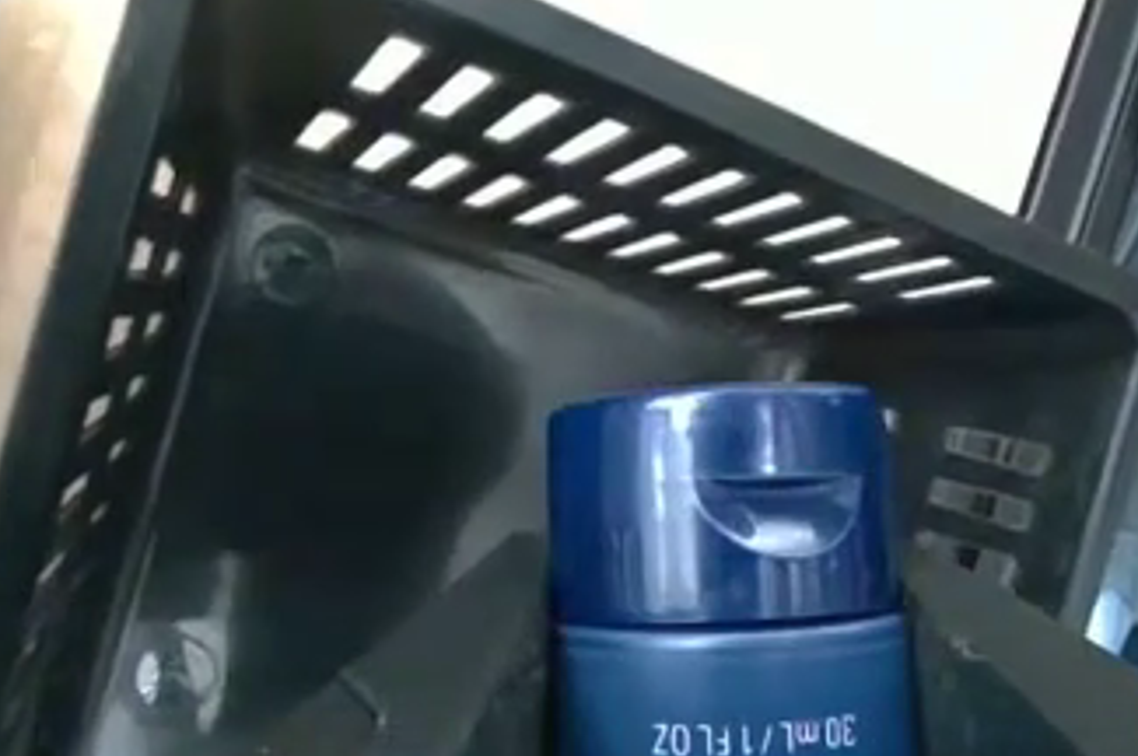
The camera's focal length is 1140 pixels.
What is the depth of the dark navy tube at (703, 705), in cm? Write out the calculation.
Actual size: about 2.8 cm
Opposite edges: (551, 705), (919, 705)
Apparent size = 919 - 551 = 368 px
Distance from the camera = focal length * actual size / apparent size = 1140 * 2.8 / 368 = 8.7 cm
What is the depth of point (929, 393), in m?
0.153
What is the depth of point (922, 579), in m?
0.091
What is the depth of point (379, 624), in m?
0.163
